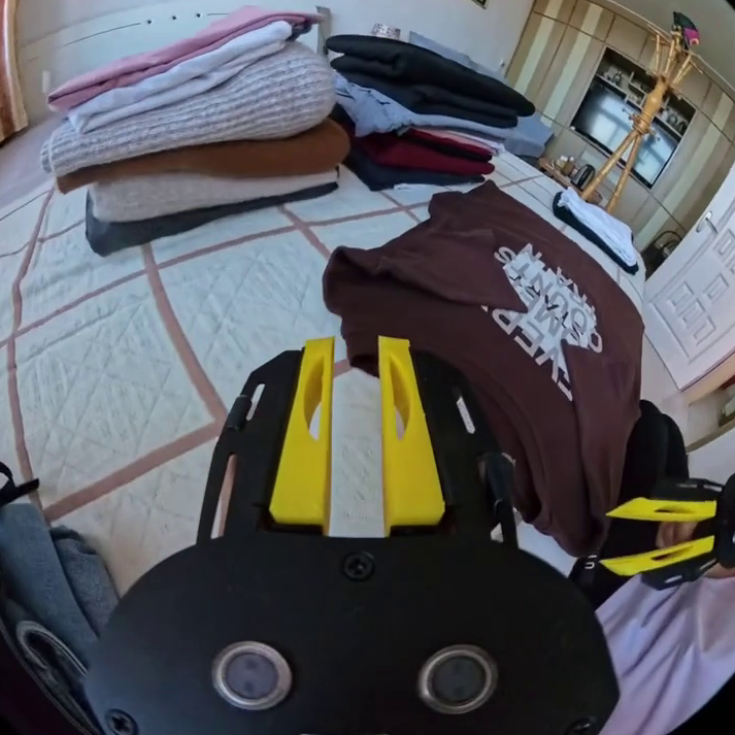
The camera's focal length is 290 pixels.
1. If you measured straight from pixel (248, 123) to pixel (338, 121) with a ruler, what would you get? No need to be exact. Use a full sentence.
A string stretched from pixel (248, 123) to pixel (338, 121) would measure 27cm.
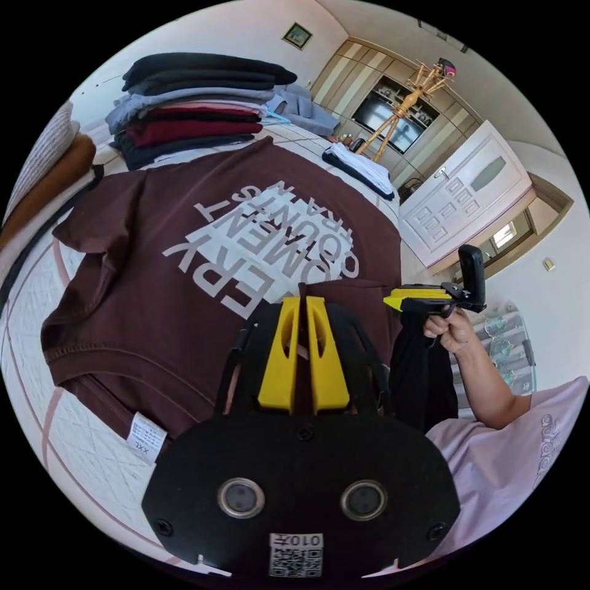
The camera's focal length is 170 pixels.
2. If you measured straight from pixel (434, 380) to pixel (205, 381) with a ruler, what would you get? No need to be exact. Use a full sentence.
A string stretched from pixel (434, 380) to pixel (205, 381) would measure 45cm.
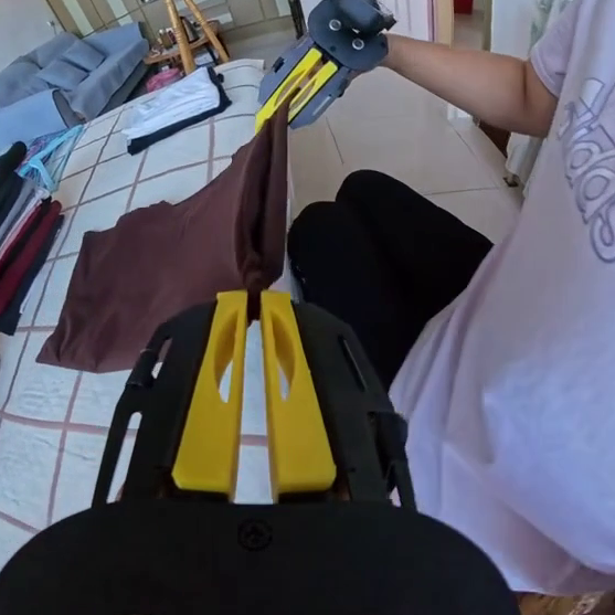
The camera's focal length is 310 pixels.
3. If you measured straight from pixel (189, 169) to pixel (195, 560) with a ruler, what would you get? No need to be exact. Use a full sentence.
A string stretched from pixel (189, 169) to pixel (195, 560) would measure 69cm.
